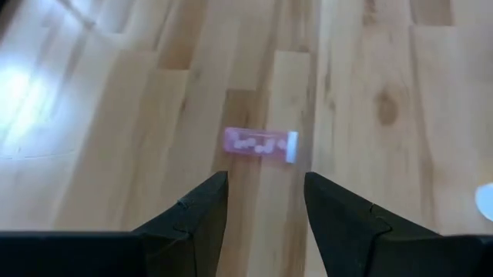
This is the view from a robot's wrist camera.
narrower than 1 centimeter, the pink bottle? Answer: No.
